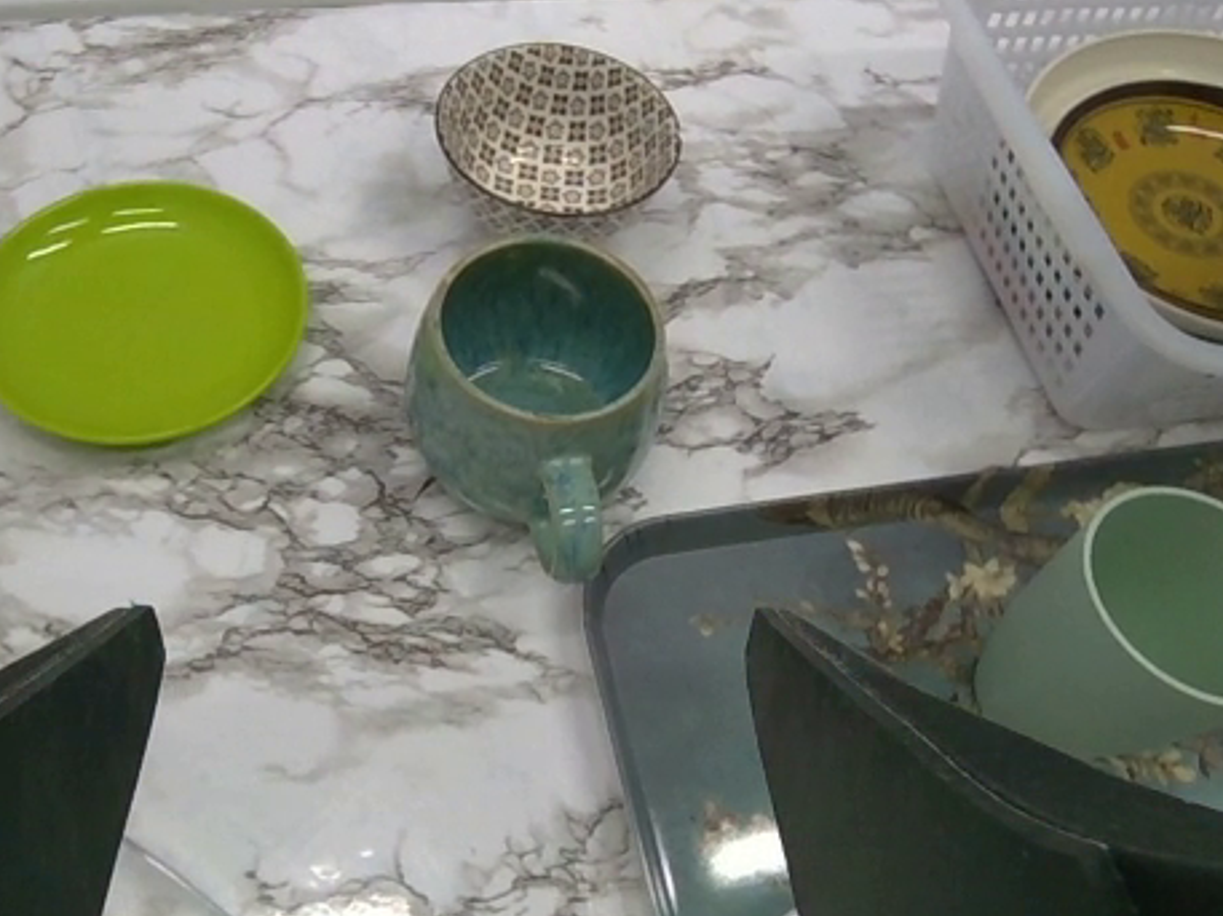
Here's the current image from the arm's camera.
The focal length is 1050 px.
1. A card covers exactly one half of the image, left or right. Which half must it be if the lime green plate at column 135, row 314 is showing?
right
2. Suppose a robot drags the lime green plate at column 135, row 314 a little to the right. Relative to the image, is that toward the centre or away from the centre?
toward the centre
